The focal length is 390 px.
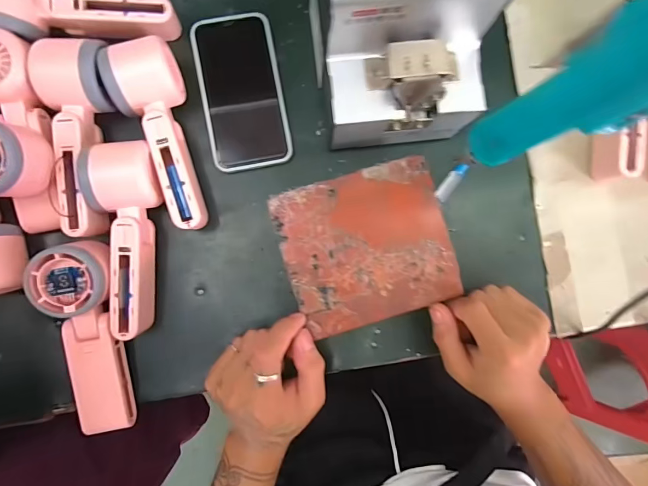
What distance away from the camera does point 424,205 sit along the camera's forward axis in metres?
0.342

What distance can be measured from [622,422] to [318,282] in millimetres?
935

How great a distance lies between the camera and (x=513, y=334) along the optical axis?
12.54 inches

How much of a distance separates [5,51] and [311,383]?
0.370 metres

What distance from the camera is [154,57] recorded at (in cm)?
32.5

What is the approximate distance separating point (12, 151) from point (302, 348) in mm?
266

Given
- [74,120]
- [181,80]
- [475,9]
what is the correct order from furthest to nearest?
1. [181,80]
2. [74,120]
3. [475,9]

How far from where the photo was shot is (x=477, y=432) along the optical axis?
1.503ft

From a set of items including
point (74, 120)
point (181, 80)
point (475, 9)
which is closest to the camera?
point (475, 9)

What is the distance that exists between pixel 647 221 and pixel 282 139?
1.225ft

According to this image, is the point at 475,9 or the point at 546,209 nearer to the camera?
the point at 475,9

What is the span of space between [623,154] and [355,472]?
1.742 feet

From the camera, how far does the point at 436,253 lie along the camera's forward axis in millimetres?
341

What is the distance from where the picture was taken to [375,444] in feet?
1.930

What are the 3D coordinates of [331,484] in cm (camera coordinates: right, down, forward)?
(1.1, 35.6, 57.6)

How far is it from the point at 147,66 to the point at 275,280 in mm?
217

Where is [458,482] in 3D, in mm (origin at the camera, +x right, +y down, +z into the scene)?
(156, 276, 447)

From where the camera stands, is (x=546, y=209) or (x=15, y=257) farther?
(x=546, y=209)

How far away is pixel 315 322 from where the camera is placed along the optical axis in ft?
1.093

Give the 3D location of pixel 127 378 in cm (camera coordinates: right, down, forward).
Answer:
(-17.9, 12.4, 35.8)

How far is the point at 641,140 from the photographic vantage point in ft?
1.144

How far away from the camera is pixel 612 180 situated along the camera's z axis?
1.255 ft
